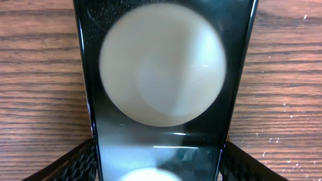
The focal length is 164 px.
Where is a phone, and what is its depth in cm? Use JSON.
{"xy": [161, 75], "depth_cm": 7.4}
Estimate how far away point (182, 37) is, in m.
0.069
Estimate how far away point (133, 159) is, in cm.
9.4
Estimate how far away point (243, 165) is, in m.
0.070
